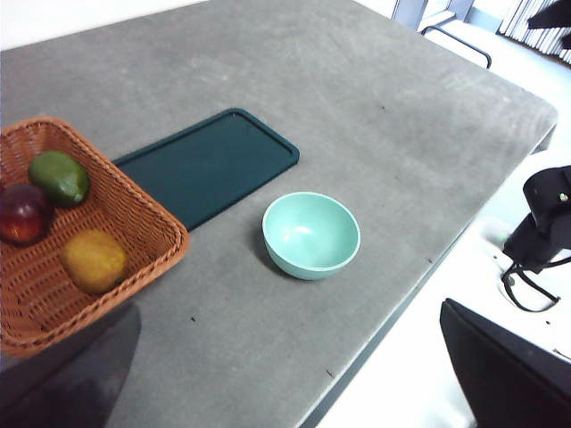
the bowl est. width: 116 mm
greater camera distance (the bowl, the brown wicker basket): the bowl
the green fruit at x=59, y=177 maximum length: 77 mm
